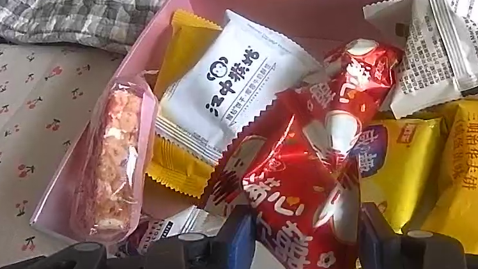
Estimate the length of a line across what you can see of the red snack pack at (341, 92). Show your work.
Actual size ≈ 3.8 cm
Endpoints: (313, 74), (375, 114)
Apparent size = √((375 − 313)² + (114 − 74)²) = 74 px
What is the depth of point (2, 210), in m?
0.28
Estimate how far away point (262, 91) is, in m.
0.25
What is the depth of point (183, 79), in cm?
24.4
